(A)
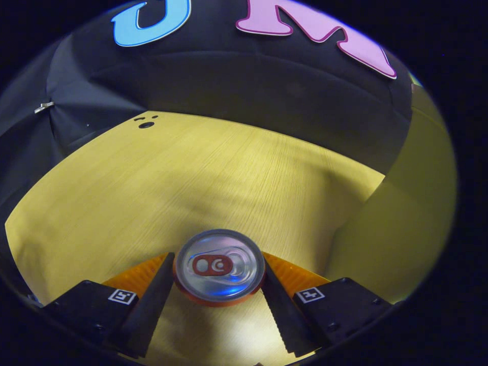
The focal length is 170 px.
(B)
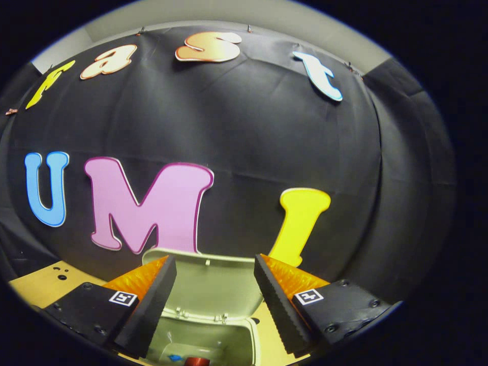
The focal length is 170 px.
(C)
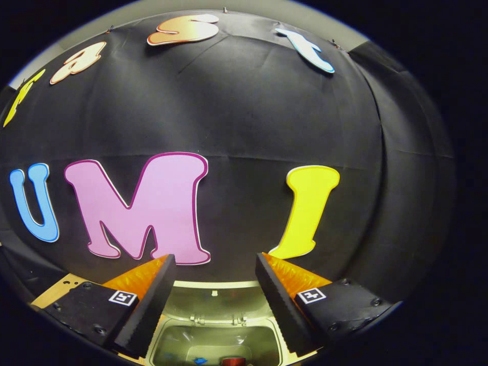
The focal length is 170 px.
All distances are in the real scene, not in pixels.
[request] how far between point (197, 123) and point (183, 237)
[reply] 273 millimeters
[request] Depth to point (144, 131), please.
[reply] 259 millimeters
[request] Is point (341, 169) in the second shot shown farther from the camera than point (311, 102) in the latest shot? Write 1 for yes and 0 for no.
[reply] 1
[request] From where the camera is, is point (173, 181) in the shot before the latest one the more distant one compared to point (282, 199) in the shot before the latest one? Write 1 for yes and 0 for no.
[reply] 0
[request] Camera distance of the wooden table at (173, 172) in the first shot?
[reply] 292 millimeters
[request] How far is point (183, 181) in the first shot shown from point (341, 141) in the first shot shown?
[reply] 430 millimeters
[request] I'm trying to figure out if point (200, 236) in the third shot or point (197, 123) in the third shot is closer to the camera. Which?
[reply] point (197, 123) in the third shot
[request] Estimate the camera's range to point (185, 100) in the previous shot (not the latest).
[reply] 333 millimeters
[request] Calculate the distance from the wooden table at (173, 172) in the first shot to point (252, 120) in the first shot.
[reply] 301 millimeters
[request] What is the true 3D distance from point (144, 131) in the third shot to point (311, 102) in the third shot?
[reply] 387 millimeters
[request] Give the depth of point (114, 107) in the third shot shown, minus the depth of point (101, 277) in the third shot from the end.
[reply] 106 millimeters
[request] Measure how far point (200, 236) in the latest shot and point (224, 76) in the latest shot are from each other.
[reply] 404 millimeters
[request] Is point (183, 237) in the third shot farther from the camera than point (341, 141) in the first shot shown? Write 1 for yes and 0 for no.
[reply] 0
